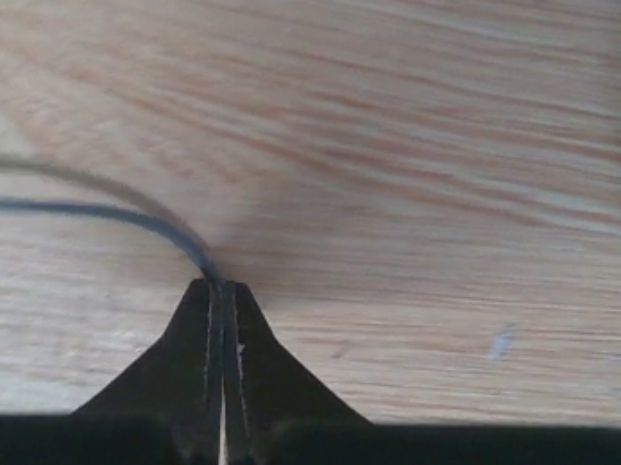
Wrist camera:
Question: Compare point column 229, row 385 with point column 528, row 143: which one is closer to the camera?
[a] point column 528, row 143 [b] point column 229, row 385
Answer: [b] point column 229, row 385

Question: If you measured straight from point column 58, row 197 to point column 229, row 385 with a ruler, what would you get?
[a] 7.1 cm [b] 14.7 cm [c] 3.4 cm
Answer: [a] 7.1 cm

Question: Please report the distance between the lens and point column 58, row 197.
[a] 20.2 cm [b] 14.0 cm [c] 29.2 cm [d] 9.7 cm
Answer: [b] 14.0 cm

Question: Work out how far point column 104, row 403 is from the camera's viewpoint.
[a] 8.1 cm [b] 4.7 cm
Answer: [a] 8.1 cm

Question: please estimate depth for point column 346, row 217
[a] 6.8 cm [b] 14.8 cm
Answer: [b] 14.8 cm

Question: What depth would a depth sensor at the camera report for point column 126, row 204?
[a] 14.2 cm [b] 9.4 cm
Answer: [a] 14.2 cm

